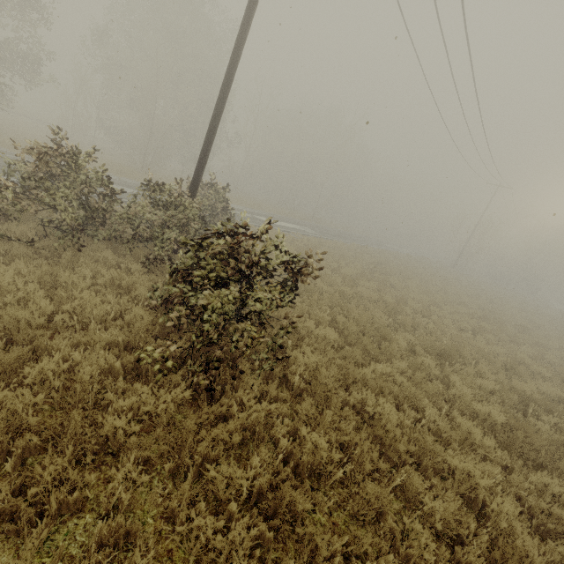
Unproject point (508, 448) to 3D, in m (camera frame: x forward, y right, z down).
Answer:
(5.91, 4.73, 3.50)

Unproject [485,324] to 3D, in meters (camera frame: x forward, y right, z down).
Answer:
(14.18, 10.21, 2.15)

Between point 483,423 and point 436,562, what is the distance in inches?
166

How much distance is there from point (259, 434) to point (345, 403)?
2.16 m

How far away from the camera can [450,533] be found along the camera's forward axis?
147 inches

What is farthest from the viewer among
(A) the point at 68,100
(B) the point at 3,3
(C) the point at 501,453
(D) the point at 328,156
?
(D) the point at 328,156

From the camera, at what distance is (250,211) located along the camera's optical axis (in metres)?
25.8

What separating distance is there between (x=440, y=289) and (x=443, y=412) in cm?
1506

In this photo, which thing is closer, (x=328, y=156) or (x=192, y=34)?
(x=192, y=34)

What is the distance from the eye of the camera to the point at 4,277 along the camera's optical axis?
5.05 meters

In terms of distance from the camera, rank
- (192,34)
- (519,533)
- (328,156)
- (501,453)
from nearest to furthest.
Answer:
(519,533), (501,453), (192,34), (328,156)

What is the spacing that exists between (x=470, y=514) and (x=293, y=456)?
2.62 metres

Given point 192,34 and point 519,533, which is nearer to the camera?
point 519,533

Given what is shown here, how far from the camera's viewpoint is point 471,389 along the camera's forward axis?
765 centimetres

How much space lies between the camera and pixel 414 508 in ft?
13.7

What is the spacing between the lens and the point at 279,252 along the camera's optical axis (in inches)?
188

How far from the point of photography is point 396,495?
429 centimetres

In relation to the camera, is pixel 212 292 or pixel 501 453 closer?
pixel 212 292

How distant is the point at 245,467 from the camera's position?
391 cm

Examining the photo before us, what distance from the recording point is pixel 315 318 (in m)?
8.29

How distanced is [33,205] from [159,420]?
639cm
